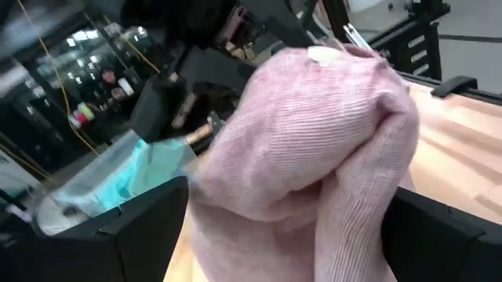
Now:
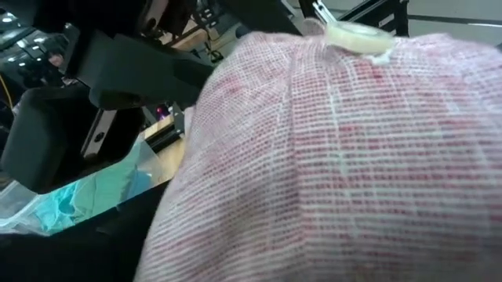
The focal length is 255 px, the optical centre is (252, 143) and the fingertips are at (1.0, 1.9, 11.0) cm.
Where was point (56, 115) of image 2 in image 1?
[165, 96]
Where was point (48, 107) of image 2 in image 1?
[161, 91]
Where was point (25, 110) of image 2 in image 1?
[150, 91]
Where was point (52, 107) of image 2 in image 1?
[164, 92]
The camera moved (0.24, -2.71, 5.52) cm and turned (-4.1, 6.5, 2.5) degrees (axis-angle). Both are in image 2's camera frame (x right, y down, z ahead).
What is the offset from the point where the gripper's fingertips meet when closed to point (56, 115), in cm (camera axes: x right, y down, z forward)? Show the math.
Same point in image 1: (165, 96)
Lens distortion: small
Corrected for the turn = (165, 96) rotated by (4.1, -6.5, -2.5) degrees = (127, 79)
Shift in x = 127 - 56 = 71 px
Pixels from centre = 127 - 252 = -125 px
Depth = (focal length × move right - pixels from centre × move ahead) / shift = (255 × 0.24 - (-125) × 5.52) / 71 = (61.2 - (-690)) / 71 = 751.2 / 71 = 10.6 cm
Right of the camera ≈ -8.3 cm
Down from the camera ≈ -1.2 cm
Offset = (right, down, depth) - fingertips = (-8.3, -1.2, 10.6) - (1.0, 1.9, 11.0) = (-9.3, -3.1, -0.4) cm
Between the fingers? no
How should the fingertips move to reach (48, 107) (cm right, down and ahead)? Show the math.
Same point in image 1: (161, 91)
Lens distortion: small
Corrected for the turn = (161, 91) rotated by (4.1, -6.5, -2.5) degrees = (122, 74)
Shift in x = 122 - 48 = 74 px
Pixels from centre = 122 - 252 = -130 px
Depth = (focal length × move right - pixels from centre × move ahead) / shift = (255 × 0.24 - (-130) × 5.52) / 74 = (61.2 - (-717.6)) / 74 = 778.8 / 74 = 10.5 cm
Right of the camera = (x - centre x) × depth / focal length = (48 - 252) × 10.5 / 255 = -8.4 cm
Down from the camera = (y - centre y) × depth / focal length = (107 - 143) × 10.5 / 255 = -1.5 cm
Offset = (right, down, depth) - fingertips = (-8.4, -1.5, 10.5) - (1.0, 1.9, 11.0) = (-9.4, -3.4, -0.5) cm
Between the fingers? no
